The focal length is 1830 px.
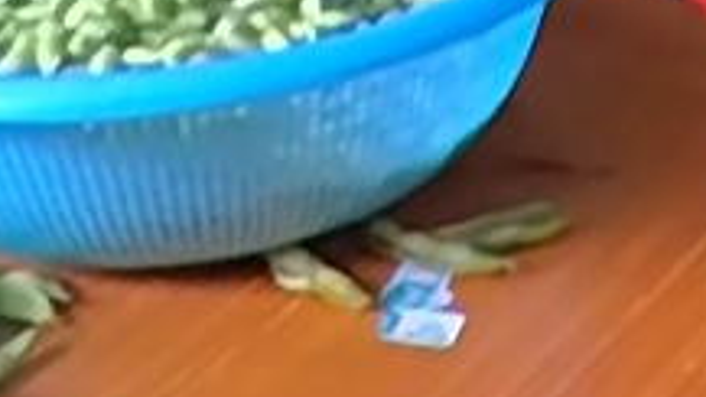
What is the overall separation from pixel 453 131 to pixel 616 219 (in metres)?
0.061

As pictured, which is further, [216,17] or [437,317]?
[216,17]

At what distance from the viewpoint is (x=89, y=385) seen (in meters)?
0.520

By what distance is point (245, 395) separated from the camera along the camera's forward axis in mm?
510

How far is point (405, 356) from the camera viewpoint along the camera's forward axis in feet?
1.711

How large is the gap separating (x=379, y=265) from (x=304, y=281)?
0.025 metres

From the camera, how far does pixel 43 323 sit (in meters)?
0.546

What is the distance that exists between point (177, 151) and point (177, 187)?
15 millimetres

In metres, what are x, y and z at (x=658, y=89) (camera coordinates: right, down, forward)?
(0.113, -0.040, 0.672)

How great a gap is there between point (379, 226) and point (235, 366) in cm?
7.0

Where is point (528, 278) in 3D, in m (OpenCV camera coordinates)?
(0.053, 0.024, 0.548)

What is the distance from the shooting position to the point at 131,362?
52.9cm

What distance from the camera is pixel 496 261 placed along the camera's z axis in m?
0.553

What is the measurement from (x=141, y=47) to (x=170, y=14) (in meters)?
0.015

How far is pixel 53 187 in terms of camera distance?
1.690 ft

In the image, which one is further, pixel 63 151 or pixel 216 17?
pixel 216 17

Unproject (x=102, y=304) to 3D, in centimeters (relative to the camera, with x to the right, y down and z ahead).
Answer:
(-7.6, 3.2, 55.9)

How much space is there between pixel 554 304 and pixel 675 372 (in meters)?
0.047

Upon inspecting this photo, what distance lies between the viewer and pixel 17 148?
504mm

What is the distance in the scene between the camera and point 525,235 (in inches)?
21.97
